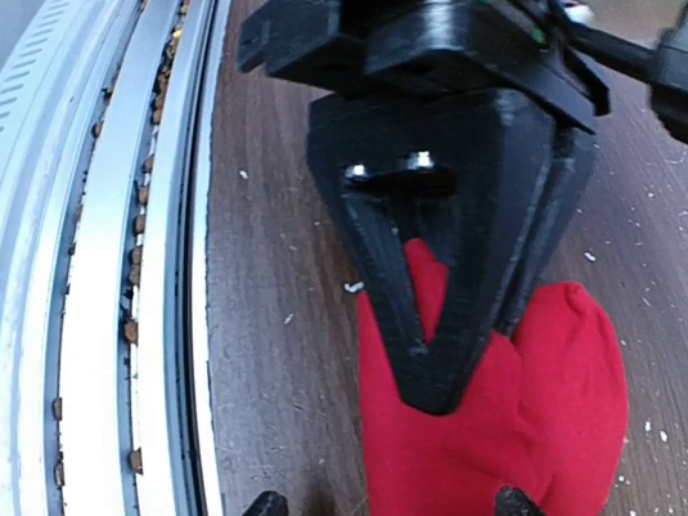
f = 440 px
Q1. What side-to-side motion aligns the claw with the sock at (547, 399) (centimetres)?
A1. right 4.8

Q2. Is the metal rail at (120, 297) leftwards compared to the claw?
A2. Yes

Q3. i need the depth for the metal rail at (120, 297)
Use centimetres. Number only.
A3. 13.4

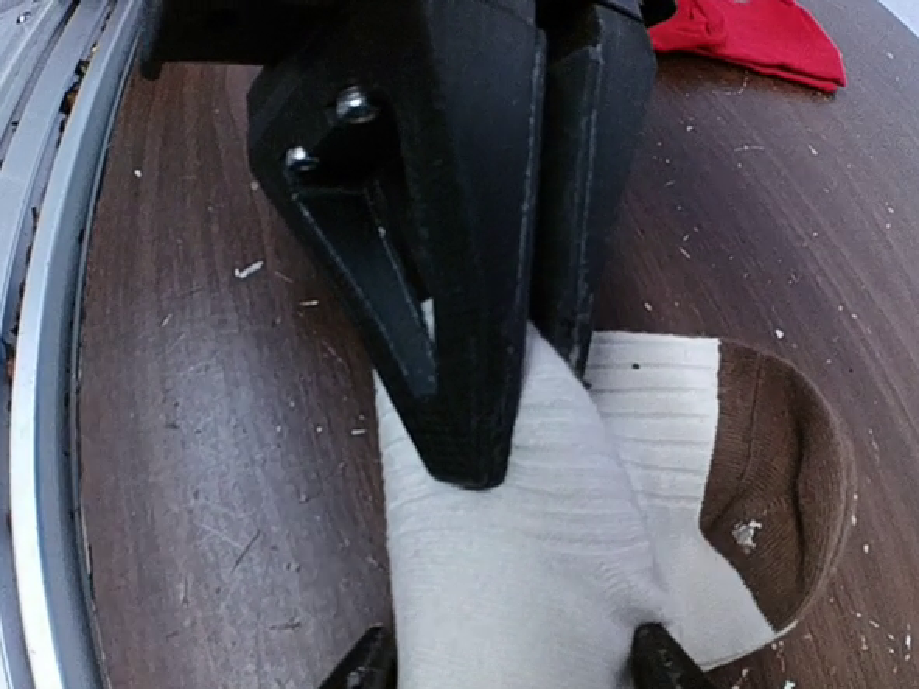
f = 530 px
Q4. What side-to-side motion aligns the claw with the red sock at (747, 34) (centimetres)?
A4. right 12.6

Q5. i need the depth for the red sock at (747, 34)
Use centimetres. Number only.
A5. 22.0

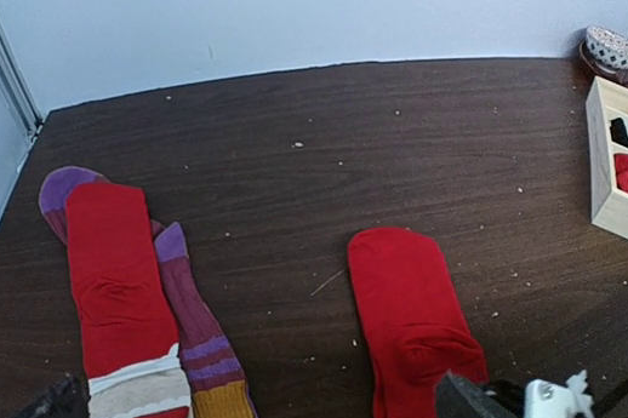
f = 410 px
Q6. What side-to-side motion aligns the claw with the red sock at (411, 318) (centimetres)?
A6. right 11.2

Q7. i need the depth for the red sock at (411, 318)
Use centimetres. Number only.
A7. 28.4

